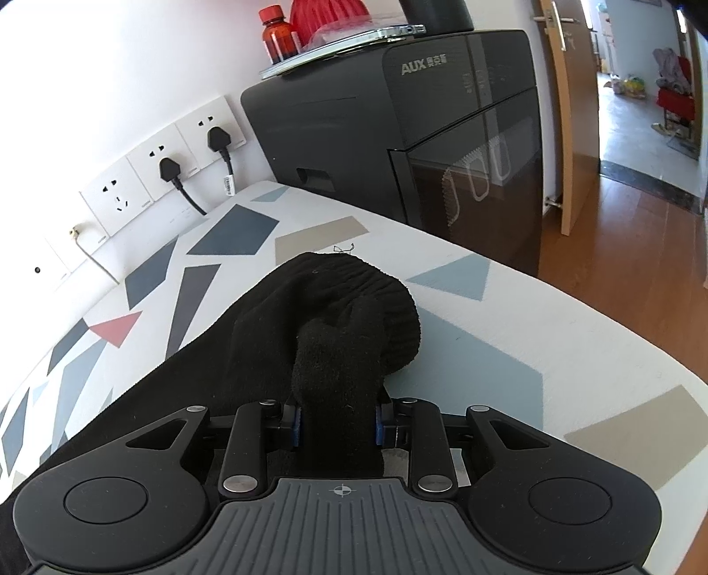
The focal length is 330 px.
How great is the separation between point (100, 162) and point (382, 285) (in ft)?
1.428

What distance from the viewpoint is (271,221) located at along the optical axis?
0.344 meters

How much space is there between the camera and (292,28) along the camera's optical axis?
30.0 cm

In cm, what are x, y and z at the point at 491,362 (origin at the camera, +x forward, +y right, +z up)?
(15.1, 7.6, -2.7)

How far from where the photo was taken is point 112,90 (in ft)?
0.981

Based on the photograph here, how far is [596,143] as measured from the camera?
1.175 meters

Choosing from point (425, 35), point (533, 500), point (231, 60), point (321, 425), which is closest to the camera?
point (533, 500)

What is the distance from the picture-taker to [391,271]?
223 millimetres

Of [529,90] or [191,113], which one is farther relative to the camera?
[191,113]

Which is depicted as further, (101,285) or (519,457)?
(101,285)

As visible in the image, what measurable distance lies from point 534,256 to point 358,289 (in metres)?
0.496

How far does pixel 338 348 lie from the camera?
11.7 cm

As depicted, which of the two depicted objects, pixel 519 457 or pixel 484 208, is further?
pixel 484 208

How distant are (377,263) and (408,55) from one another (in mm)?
166

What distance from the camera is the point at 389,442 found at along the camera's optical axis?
3.73 inches

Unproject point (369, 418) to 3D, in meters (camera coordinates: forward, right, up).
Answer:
(0.106, 0.010, -0.037)

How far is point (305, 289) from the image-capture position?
146 millimetres

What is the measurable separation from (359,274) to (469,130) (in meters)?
0.234

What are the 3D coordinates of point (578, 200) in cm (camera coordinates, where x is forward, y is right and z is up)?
(113.6, 106.3, 47.7)

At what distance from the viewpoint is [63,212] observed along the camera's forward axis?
1.076 ft

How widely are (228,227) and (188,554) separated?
1.252ft

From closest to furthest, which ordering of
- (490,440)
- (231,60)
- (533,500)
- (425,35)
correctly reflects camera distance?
1. (533,500)
2. (490,440)
3. (425,35)
4. (231,60)

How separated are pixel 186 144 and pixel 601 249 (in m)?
1.457
